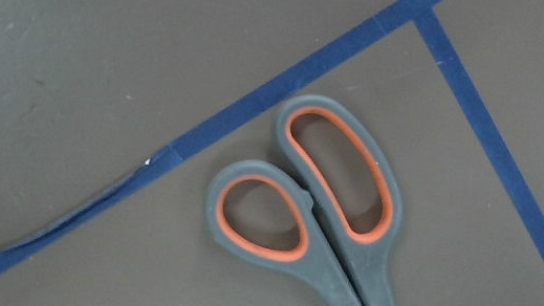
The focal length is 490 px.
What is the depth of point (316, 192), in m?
0.20
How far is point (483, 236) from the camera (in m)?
0.22
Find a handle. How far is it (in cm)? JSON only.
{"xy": [362, 250], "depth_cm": 20.7}
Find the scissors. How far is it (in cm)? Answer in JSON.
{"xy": [344, 264], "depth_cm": 21.1}
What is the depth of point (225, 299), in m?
0.21
